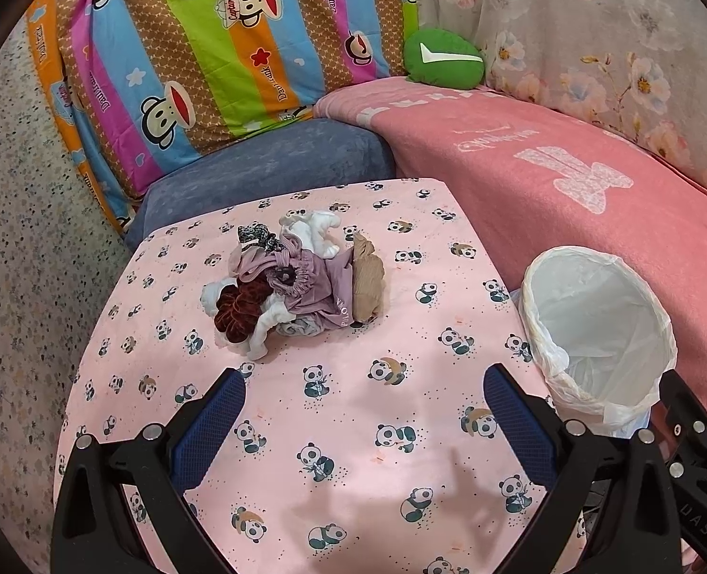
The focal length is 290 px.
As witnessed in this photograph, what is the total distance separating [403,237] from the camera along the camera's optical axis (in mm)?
403

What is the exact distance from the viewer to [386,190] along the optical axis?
1.637ft

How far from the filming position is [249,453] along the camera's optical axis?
0.231m

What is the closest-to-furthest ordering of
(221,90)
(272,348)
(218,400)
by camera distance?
(218,400)
(272,348)
(221,90)

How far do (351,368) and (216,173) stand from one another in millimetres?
717

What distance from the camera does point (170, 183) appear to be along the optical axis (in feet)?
2.423

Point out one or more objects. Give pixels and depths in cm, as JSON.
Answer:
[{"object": "pink panda-print table cover", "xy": [359, 424], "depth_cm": 24.1}, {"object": "white bag", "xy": [596, 329], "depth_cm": 35.6}, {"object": "striped monkey-print quilt", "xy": [193, 69], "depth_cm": 60.7}]

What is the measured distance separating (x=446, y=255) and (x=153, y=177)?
0.957 meters

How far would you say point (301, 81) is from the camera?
33.35 inches

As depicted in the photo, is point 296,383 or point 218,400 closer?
point 218,400

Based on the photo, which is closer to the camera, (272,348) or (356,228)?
(272,348)

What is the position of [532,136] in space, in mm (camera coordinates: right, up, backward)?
(430, 366, -540)

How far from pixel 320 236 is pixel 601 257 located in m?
0.394

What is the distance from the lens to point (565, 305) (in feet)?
1.251

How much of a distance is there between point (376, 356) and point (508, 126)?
67.8cm

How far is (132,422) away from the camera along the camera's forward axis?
10.00 inches

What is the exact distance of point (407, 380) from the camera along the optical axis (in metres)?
0.263

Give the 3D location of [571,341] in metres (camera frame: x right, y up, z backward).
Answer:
(0.386, -0.099, -0.406)
